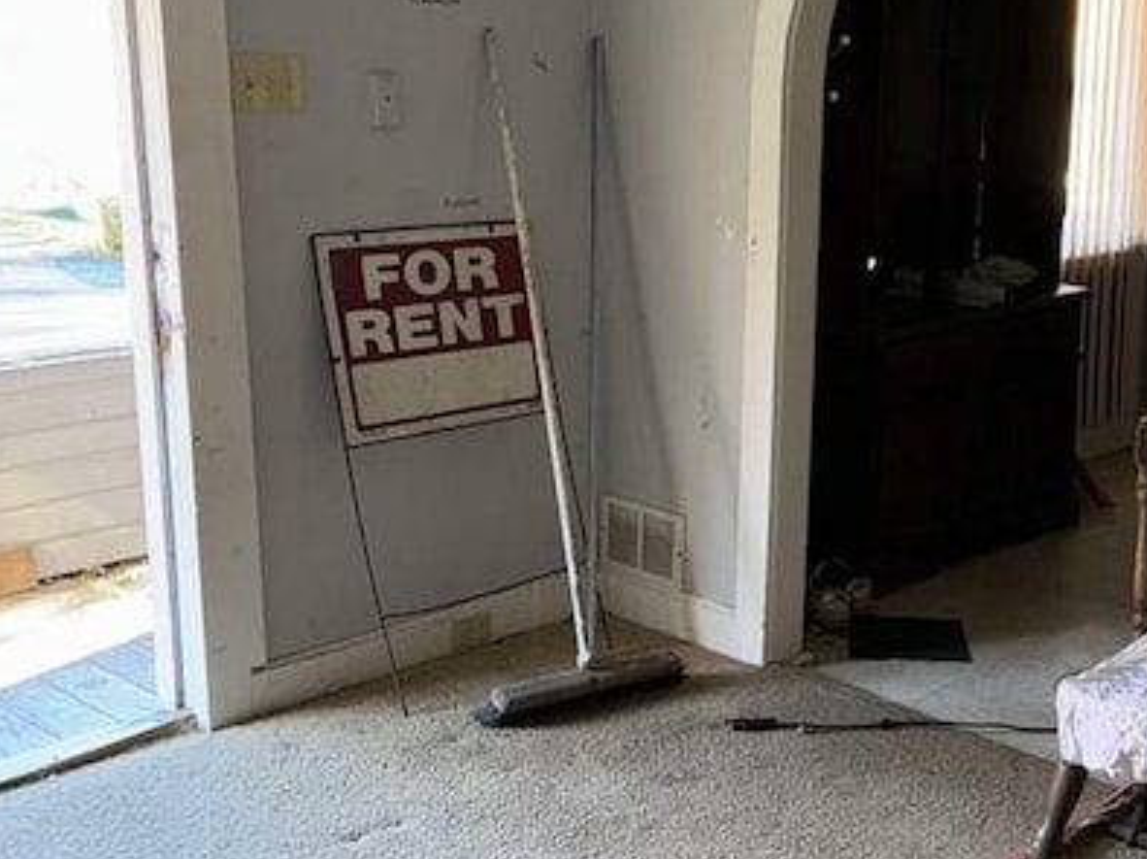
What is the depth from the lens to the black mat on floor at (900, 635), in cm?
412.9
